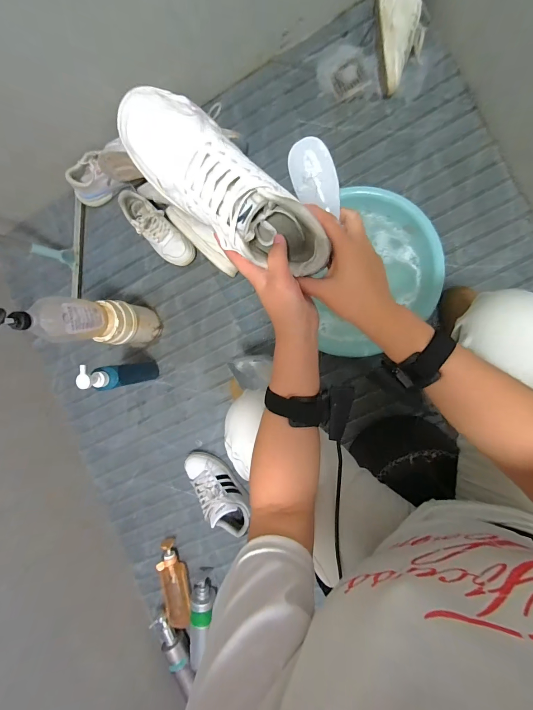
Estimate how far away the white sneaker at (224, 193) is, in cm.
32.7
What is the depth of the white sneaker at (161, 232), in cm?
87.4
